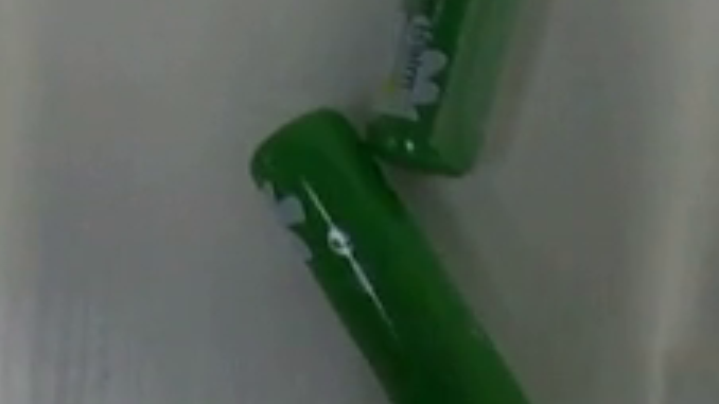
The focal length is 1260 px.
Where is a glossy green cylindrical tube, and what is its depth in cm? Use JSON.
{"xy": [389, 287], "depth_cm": 19.4}
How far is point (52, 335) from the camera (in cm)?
21.5
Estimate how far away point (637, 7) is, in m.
0.21
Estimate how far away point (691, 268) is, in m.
0.21
